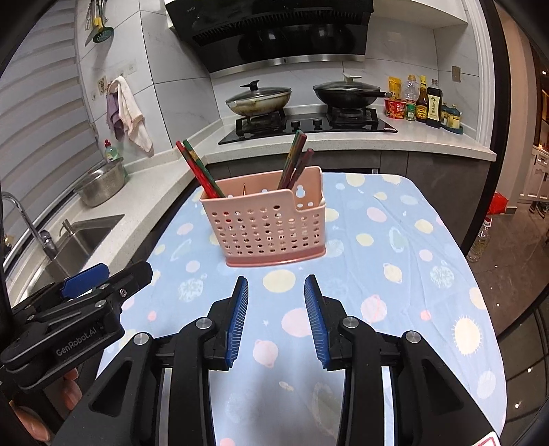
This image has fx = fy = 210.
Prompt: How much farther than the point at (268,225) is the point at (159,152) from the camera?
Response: 45.8 cm

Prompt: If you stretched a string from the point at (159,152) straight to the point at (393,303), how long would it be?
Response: 96.4 cm

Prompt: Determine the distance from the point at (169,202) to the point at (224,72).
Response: 92.4 cm

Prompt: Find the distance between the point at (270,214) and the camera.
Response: 30.7 cm

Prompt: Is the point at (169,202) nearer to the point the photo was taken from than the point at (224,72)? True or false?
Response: True

